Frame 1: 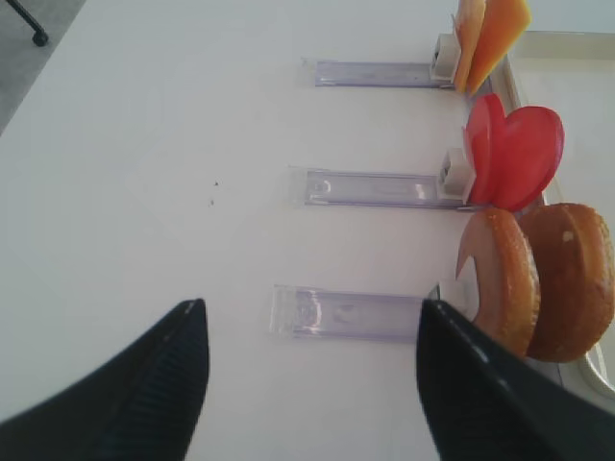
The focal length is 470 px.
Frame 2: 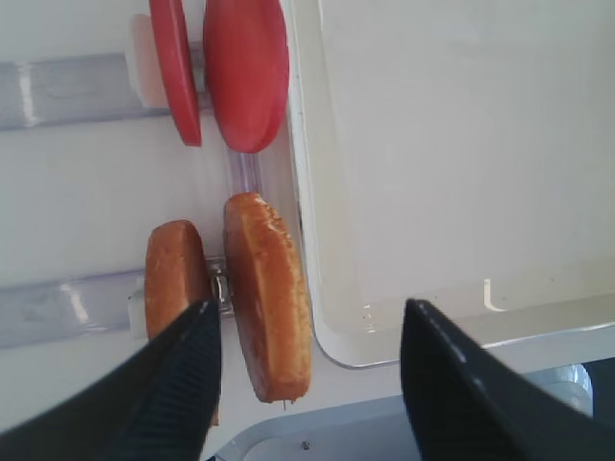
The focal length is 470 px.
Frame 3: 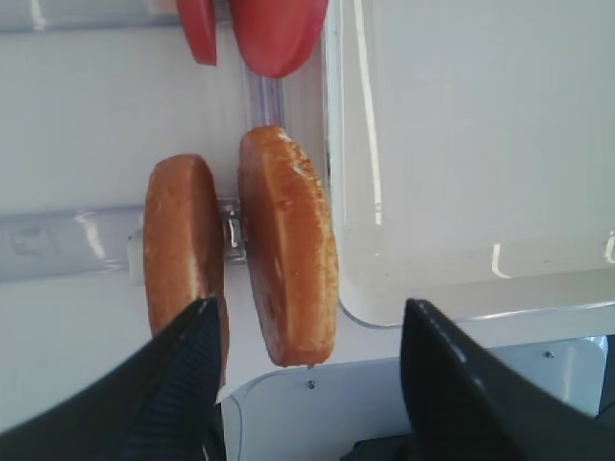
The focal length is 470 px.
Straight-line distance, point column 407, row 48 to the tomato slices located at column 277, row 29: 9.1 cm.
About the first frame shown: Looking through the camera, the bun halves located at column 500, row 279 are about 24.4 cm away.
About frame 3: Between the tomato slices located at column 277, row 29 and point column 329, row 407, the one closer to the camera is the tomato slices located at column 277, row 29.
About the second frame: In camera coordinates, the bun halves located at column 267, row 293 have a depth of 17.7 cm.
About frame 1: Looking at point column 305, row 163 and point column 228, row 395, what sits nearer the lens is point column 228, row 395.
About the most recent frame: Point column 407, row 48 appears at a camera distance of 23.1 cm.
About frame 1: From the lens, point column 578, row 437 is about 6.2 cm away.
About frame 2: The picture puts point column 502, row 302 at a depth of 30.4 cm.
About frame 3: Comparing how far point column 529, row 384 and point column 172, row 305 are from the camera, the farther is point column 172, row 305.
